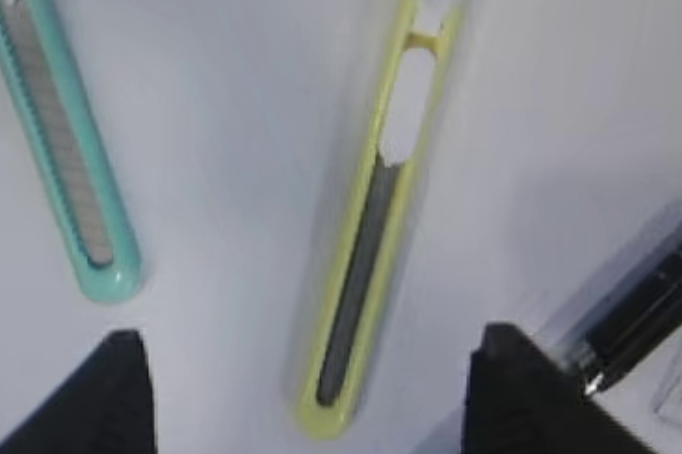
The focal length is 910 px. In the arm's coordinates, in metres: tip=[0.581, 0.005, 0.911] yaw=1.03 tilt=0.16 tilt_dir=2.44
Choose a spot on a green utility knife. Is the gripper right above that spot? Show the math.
Green utility knife: pixel (23, 32)
Spot straight below the gripper: (285, 141)
Offset right in the picture ≈ -0.061 m
Offset up in the picture ≈ 0.028 m
Picture right, in the arm's axes = (cos(yaw), sin(yaw)) = (cos(1.03), sin(1.03)) = (0.515, 0.857)
Picture up, in the arm's axes = (-sin(yaw), cos(yaw)) = (-0.857, 0.515)
Move = offset right × picture right + offset up × picture up = -0.061 × (0.515, 0.857) + 0.028 × (-0.857, 0.515) = (-0.055, -0.038) m
Goal = tip + move = (0.581, 0.005) + (-0.055, -0.038) = (0.526, -0.033) m
Distance to move = √((-0.055)² + (-0.038)²) = 0.067 m
Lined up (within 0.02 m)? 0.067 ≥ 0.02, so no
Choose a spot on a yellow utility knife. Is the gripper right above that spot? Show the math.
Yellow utility knife: pixel (378, 190)
Spot straight below the gripper: (285, 141)
Offset right in the picture ≈ 0.023 m
Offset up in the picture ≈ -0.011 m
Picture right, in the arm's axes = (cos(yaw), sin(yaw)) = (cos(1.03), sin(1.03)) = (0.515, 0.857)
Picture up, in the arm's axes = (-sin(yaw), cos(yaw)) = (-0.857, 0.515)
Move = offset right × picture right + offset up × picture up = 0.023 × (0.515, 0.857) + (-0.011) × (-0.857, 0.515) = (0.021, 0.014) m
Goal = tip + move = (0.581, 0.005) + (0.021, 0.014) = (0.602, 0.019) m
Distance to move = √(0.021² + 0.014²) = 0.025 m
Lined up (within 0.02 m)? 0.025 ≥ 0.02, so no
